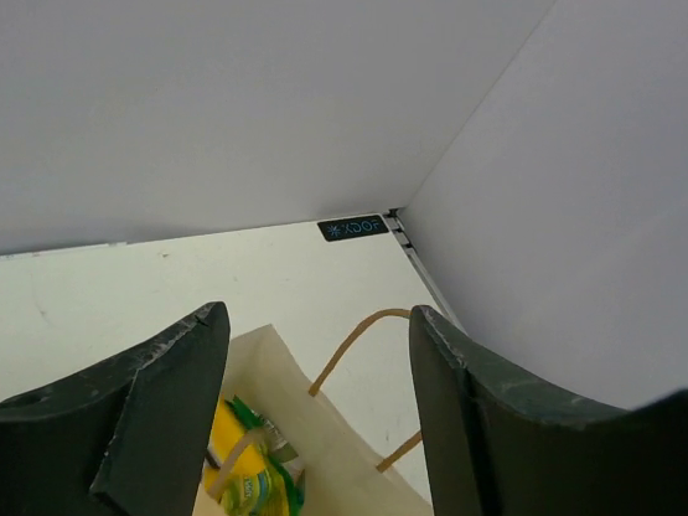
From the camera's viewpoint, the farther of the spot at [4, 386] and the spot at [573, 142] is the spot at [573, 142].
Looking through the camera, the spot at [44, 334] is about 44cm away.
Depth-wise, of the spot at [668, 164] and the spot at [169, 254], the nearer is the spot at [668, 164].
